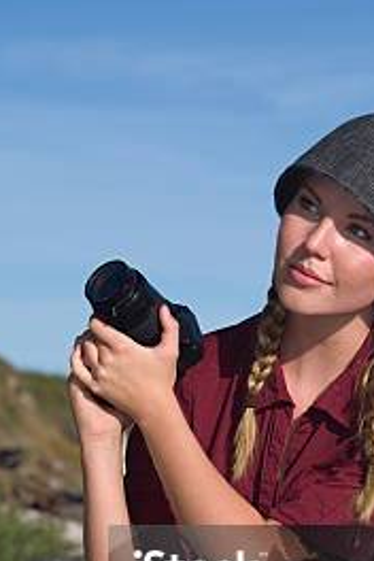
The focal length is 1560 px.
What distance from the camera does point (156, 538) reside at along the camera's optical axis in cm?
359

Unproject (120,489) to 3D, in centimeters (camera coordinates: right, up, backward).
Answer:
(-15, -47, -349)

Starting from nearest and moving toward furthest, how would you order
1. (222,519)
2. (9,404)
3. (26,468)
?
1. (222,519)
2. (26,468)
3. (9,404)

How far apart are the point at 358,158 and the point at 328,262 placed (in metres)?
0.24

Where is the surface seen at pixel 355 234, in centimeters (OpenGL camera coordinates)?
(38, 10, -347)

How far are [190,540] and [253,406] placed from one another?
37 cm

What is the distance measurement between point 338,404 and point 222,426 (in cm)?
29

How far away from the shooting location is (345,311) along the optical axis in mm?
3515

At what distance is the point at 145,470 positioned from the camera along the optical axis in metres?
3.63

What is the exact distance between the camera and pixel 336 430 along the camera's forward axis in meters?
3.53

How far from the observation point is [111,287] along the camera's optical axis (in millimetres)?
3325

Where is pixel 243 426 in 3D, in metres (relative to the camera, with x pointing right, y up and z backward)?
(0.13, -0.33, -3.54)

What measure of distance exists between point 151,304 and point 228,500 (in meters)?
0.47

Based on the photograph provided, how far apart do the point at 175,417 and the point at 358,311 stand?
54 cm

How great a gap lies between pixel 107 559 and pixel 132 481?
9.1 inches

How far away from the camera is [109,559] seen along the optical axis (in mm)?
3496

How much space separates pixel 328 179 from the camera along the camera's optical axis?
3470 mm

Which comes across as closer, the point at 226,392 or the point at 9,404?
the point at 226,392

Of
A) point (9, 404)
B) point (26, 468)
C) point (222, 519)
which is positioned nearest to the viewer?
point (222, 519)

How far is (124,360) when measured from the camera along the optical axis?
335cm

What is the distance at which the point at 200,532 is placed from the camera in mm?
3305

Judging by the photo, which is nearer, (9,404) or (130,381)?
(130,381)
